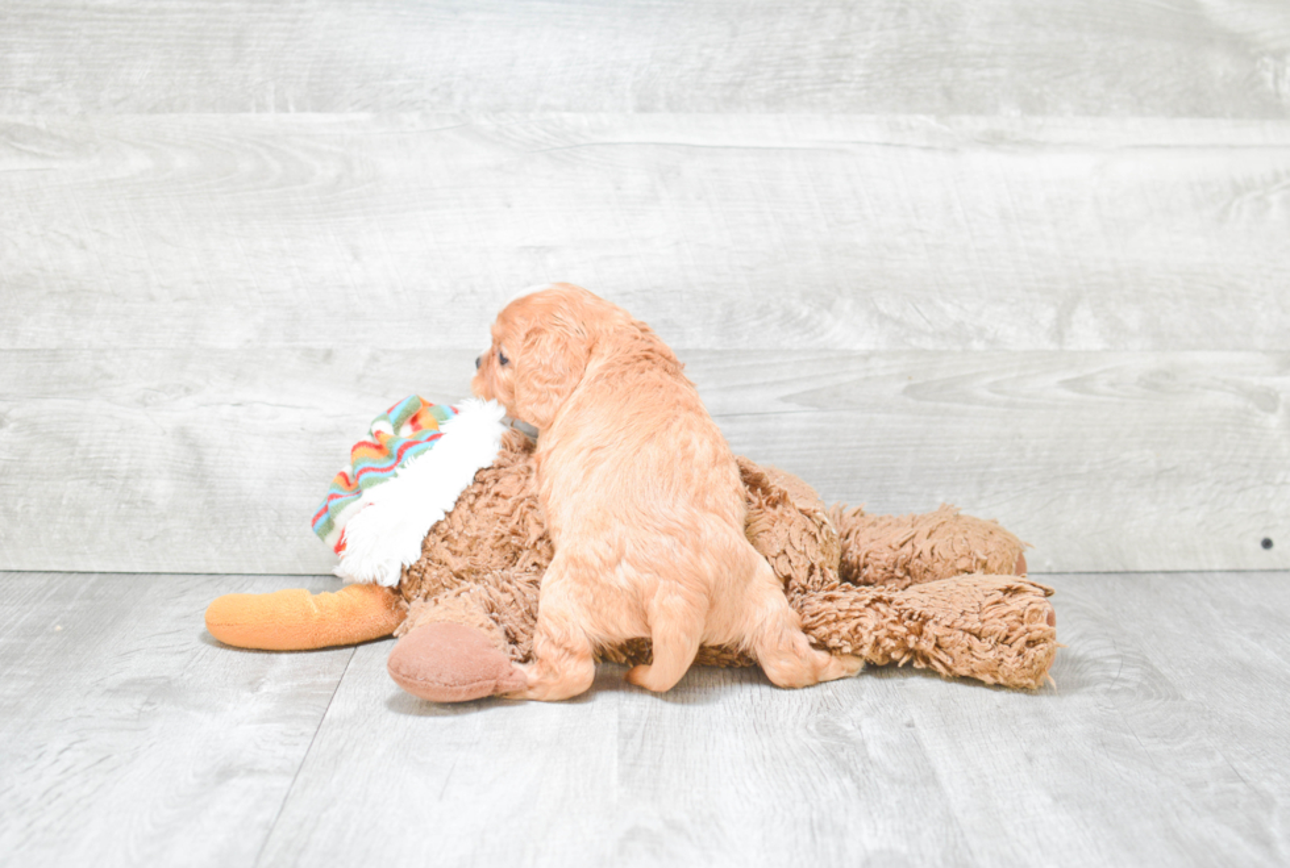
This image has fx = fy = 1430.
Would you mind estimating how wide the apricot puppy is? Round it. roughly 0.11m
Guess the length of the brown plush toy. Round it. roughly 0.51m
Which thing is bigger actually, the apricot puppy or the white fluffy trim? the apricot puppy
